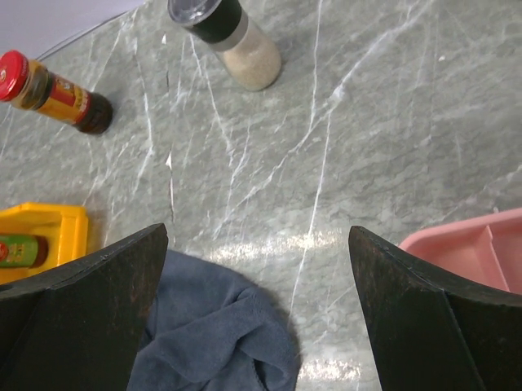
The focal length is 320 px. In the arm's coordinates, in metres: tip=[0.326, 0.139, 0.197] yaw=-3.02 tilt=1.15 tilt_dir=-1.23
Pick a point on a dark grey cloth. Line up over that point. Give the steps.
Dark grey cloth: at (216, 336)
Going straight down, the gripper lands at: (347, 250)
Offset right in the picture ≈ -0.125 m
Offset up in the picture ≈ -0.082 m
Picture right, in the arm's axes = (cos(yaw), sin(yaw)) = (cos(-3.02), sin(-3.02)) = (-0.993, -0.121)
Picture up, in the arm's axes = (-sin(yaw), cos(yaw)) = (0.121, -0.993)
Move = offset right × picture right + offset up × picture up = -0.125 × (-0.993, -0.121) + (-0.082) × (0.121, -0.993) = (0.114, 0.097) m
Goal = tip + move = (0.326, 0.139) + (0.114, 0.097) = (0.440, 0.236) m
Distance to move = √(0.114² + 0.097²) = 0.150 m
Lined up already (within 0.02 m)? 0.150 ≥ 0.02, so no
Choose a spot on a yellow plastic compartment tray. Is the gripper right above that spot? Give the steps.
Yellow plastic compartment tray: at (62, 224)
Going straight down, the gripper lands at: (347, 250)
Offset right in the picture ≈ -0.369 m
Offset up in the picture ≈ 0.039 m
Picture right, in the arm's axes = (cos(yaw), sin(yaw)) = (cos(-3.02), sin(-3.02)) = (-0.993, -0.121)
Picture up, in the arm's axes = (-sin(yaw), cos(yaw)) = (0.121, -0.993)
Move = offset right × picture right + offset up × picture up = -0.369 × (-0.993, -0.121) + 0.039 × (0.121, -0.993) = (0.371, 0.006) m
Goal = tip + move = (0.326, 0.139) + (0.371, 0.006) = (0.697, 0.145) m
Distance to move = √(0.371² + 0.006²) = 0.371 m
Lined up (within 0.02 m)? 0.371 ≥ 0.02, so no
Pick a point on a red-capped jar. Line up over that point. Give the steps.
Red-capped jar: at (29, 87)
Going straight down, the gripper lands at: (347, 250)
Offset right in the picture ≈ -0.346 m
Offset up in the picture ≈ 0.196 m
Picture right, in the arm's axes = (cos(yaw), sin(yaw)) = (cos(-3.02), sin(-3.02)) = (-0.993, -0.121)
Picture up, in the arm's axes = (-sin(yaw), cos(yaw)) = (0.121, -0.993)
Move = offset right × picture right + offset up × picture up = -0.346 × (-0.993, -0.121) + 0.196 × (0.121, -0.993) = (0.367, -0.153) m
Goal = tip + move = (0.326, 0.139) + (0.367, -0.153) = (0.693, -0.014) m
Distance to move = √(0.367² + (-0.153)²) = 0.398 m
Lined up already (within 0.02 m)? 0.398 ≥ 0.02, so no
